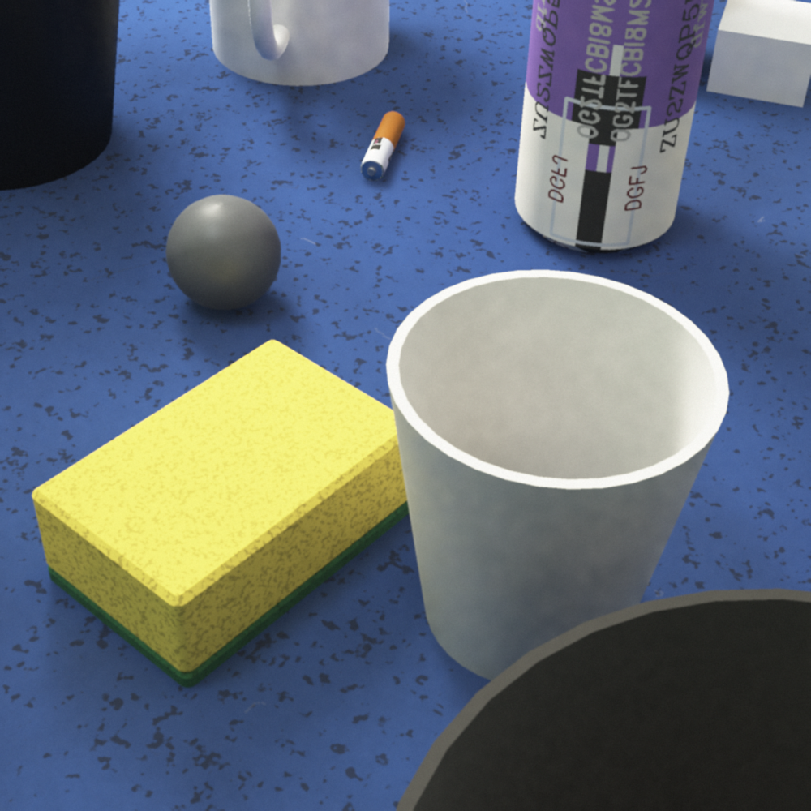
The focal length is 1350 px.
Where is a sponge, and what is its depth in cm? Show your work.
Location: (224, 508)
Edge pixels: (87, 609), (359, 391)
Size in pixels = √((359 - 87)² + (609 - 391)²) = 349 px
Actual size ≈ 10.5 cm
Depth = focal length · actual size / size in pixels = 1350 · 10.5 / 349 = 40.6 cm
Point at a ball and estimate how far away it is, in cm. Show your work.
Location: (223, 252)
Edge pixels: (183, 211), (264, 293)
Size in pixels = √((264 - 183)² + (293 - 211)²) = 115 px
Actual size ≈ 4.2 cm
Depth = focal length · actual size / size in pixels = 1350 · 4.2 / 115 = 49.3 cm
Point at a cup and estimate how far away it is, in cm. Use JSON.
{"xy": [551, 415], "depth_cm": 40.3}
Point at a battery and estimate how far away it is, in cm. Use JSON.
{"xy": [383, 146], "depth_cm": 59.1}
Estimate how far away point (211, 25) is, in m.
0.70
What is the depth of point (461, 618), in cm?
37.2
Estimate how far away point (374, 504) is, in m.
0.41
